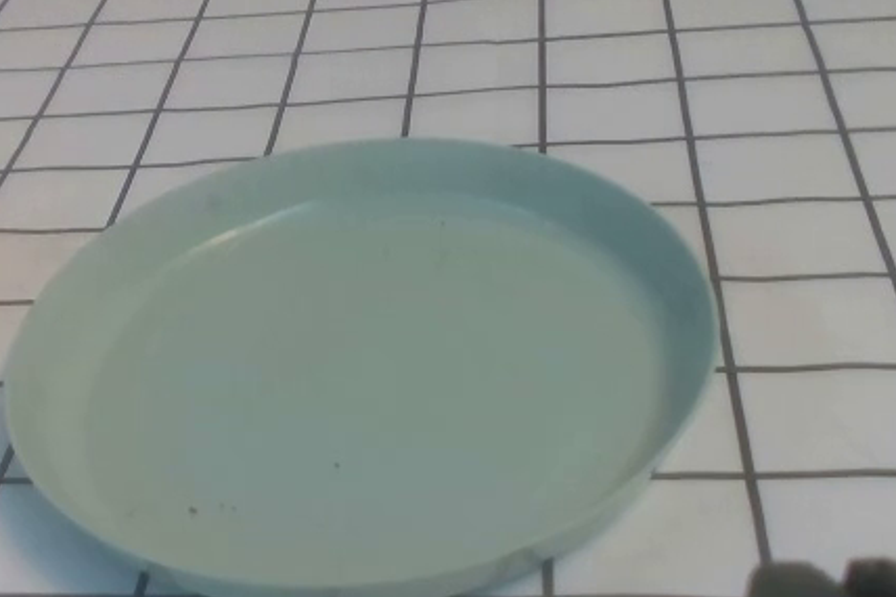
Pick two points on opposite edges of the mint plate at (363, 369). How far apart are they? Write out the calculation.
Real size ≈ 18.5 cm
Opposite edges: (7, 403), (715, 349)
Size in pixels = √((715 − 7)² + (403 − 349)²) = 710 px
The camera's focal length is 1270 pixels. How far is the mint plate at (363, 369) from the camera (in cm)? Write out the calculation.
Depth = focal length × real size / size in pixels = 1270 × 18.5 / 710 = 33.1 cm
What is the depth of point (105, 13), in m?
0.563
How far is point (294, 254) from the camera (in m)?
0.400
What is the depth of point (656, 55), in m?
0.484
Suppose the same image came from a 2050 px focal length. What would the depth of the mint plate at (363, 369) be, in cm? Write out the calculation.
Depth = focal length × real size / size in pixels = 2050 × 18.5 / 710 = 53.4 cm
